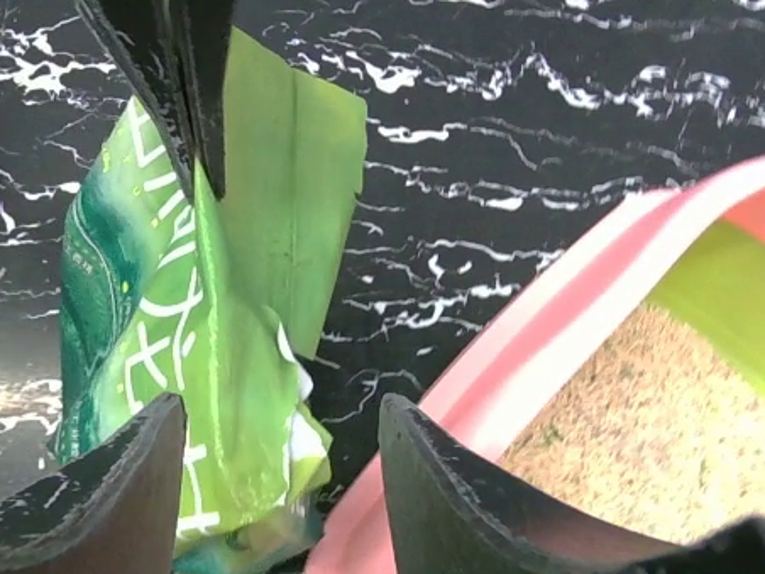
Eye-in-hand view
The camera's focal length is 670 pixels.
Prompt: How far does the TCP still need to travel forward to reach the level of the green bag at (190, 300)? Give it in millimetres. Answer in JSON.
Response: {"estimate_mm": 56}

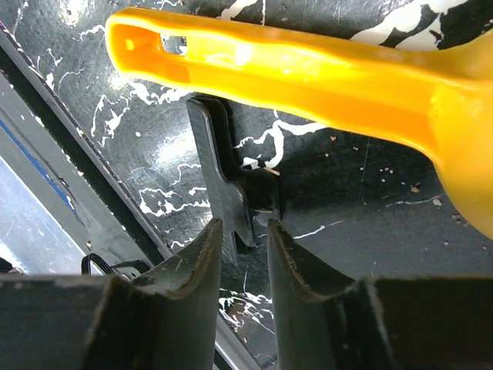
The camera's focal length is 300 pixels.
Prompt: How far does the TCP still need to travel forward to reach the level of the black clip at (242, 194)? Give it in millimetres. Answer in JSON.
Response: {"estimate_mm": 12}

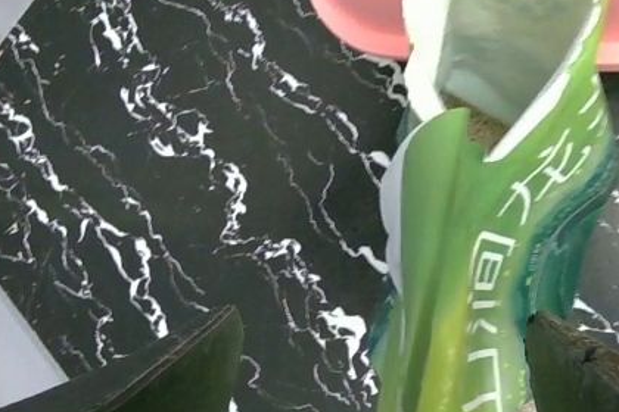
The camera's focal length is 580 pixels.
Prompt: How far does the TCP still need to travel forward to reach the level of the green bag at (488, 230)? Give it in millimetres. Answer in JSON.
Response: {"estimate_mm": 68}

